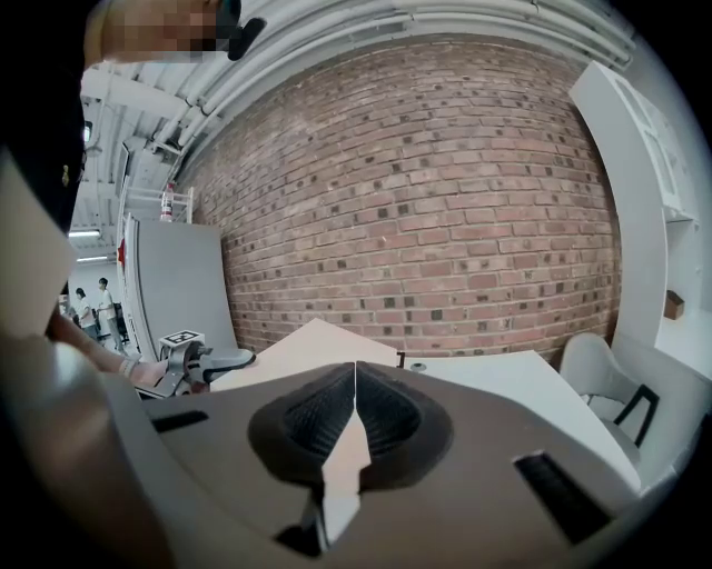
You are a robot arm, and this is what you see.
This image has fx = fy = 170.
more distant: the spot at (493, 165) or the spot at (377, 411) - The spot at (493, 165).
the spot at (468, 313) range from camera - 557 millimetres.
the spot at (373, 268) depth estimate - 662 millimetres.
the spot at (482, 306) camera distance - 536 millimetres.
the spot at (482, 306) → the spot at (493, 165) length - 545 millimetres.
